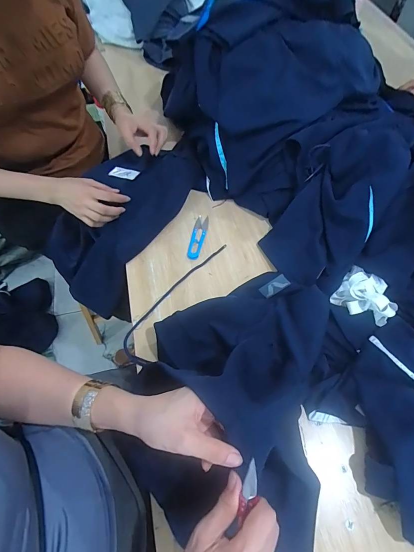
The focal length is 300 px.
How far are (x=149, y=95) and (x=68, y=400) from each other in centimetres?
87.9

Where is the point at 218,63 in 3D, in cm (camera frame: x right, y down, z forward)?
(2.7, -44.3, 63.5)

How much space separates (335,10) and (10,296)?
149.0 centimetres

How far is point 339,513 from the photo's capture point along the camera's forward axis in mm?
393

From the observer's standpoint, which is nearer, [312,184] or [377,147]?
[377,147]

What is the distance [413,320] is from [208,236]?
0.43m

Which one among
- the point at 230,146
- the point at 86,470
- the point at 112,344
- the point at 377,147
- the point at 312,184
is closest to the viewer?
the point at 86,470

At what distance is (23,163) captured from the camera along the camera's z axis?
2.171 feet

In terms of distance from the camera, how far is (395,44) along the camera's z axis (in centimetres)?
116.6

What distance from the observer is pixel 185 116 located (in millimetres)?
753

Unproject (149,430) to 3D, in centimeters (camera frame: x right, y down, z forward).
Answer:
(-5.2, 14.3, 27.3)

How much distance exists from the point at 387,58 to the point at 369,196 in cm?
109.6

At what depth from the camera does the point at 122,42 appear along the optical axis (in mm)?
1037

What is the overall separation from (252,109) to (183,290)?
418 millimetres

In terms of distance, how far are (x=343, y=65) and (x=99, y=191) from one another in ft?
1.72

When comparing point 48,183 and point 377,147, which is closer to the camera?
point 377,147

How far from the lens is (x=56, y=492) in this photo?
1.064 feet

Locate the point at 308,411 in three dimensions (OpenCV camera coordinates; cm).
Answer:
(16.2, 21.6, 45.4)

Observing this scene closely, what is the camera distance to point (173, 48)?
70.8cm

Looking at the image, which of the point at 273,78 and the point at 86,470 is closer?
the point at 86,470

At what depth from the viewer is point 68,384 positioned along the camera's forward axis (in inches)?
12.78

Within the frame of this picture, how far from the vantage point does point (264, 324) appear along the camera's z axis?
0.50 m

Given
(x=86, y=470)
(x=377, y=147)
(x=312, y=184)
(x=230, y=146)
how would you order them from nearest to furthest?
(x=86, y=470)
(x=377, y=147)
(x=312, y=184)
(x=230, y=146)
